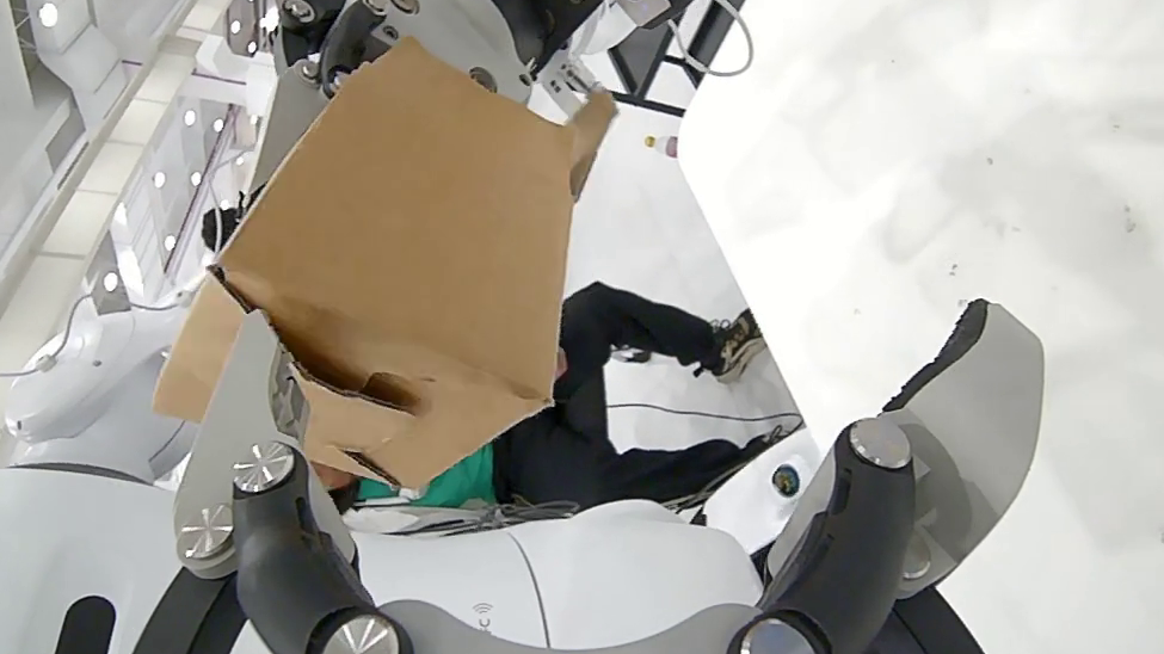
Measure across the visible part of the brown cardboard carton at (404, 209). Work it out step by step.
Real size: about 12.5 cm
Endpoints: (333, 464), (446, 64)
Apparent size = sqrt((446 - 333)^2 + (464 - 64)^2) = 416 px
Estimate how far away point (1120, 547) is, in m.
0.246
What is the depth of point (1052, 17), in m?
0.294
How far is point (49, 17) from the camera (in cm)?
361.0
